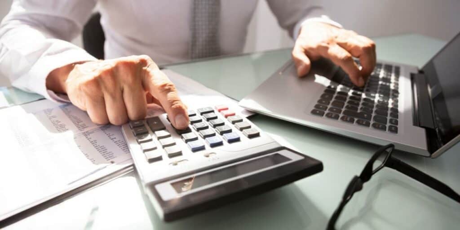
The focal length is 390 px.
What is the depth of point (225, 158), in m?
0.340
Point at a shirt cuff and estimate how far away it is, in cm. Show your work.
Location: (52, 65)
Opposite edges: (30, 89), (80, 49)
Size in the image = sqrt((80 - 30)^2 + (89 - 49)^2) = 64 px
Actual size: about 8.0 cm
Distance = focal length * actual size / size in the image = 390 * 8.0 / 64 = 48.8 cm
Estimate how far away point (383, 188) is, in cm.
35.4
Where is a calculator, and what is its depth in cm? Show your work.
Location: (209, 161)
Opposite edges: (133, 158), (322, 164)
Size in the image = sqrt((322 - 133)^2 + (164 - 158)^2) = 189 px
Actual size: about 16.3 cm
Distance = focal length * actual size / size in the image = 390 * 16.3 / 189 = 33.6 cm
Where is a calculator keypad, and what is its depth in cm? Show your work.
Location: (193, 136)
Opposite edges: (137, 140), (256, 129)
Size in the image = sqrt((256 - 137)^2 + (140 - 129)^2) = 120 px
Actual size: about 11.7 cm
Distance = focal length * actual size / size in the image = 390 * 11.7 / 120 = 38.0 cm
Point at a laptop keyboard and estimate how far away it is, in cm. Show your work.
Location: (363, 99)
Opposite edges: (314, 106), (398, 96)
Size in the image = sqrt((398 - 314)^2 + (106 - 96)^2) = 85 px
Actual size: about 10.5 cm
Distance = focal length * actual size / size in the image = 390 * 10.5 / 85 = 48.2 cm
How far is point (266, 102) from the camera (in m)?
0.461
